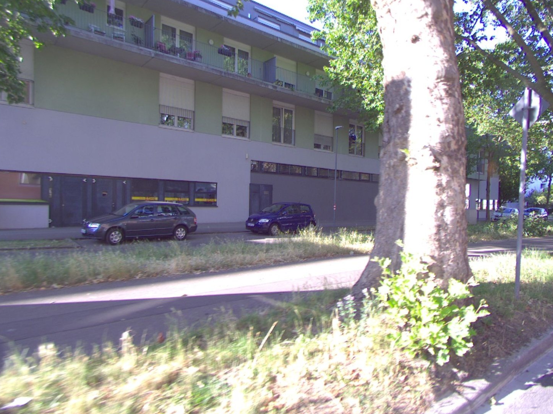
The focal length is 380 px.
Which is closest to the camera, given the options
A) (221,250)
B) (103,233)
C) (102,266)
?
(102,266)

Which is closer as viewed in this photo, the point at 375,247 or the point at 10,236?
the point at 375,247

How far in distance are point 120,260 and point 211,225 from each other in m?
13.4

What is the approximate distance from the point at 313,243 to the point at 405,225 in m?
5.63

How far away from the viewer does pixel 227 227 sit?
63.2ft

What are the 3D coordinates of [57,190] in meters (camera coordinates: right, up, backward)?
(-9.88, 0.71, -17.43)

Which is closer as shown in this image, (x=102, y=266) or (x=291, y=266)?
(x=102, y=266)

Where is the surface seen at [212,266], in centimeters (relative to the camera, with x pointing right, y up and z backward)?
(-121, -110, -727)

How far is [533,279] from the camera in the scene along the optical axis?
22.2 feet

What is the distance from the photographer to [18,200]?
16536 mm

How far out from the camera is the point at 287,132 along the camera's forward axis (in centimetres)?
2588

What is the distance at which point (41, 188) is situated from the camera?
671 inches

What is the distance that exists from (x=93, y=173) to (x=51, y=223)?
2859 mm

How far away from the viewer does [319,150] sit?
27.5 meters

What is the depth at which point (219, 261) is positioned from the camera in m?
7.60

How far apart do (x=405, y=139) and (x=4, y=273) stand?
19.0 ft

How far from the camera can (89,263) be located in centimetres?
637

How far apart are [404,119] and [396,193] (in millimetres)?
744

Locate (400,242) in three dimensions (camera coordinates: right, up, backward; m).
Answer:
(1.24, -0.35, -3.77)

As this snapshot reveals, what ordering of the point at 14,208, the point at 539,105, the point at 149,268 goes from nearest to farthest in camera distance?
the point at 539,105
the point at 149,268
the point at 14,208

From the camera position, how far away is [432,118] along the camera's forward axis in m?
3.74

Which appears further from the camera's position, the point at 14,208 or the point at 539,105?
the point at 14,208

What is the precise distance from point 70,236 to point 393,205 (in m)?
13.3
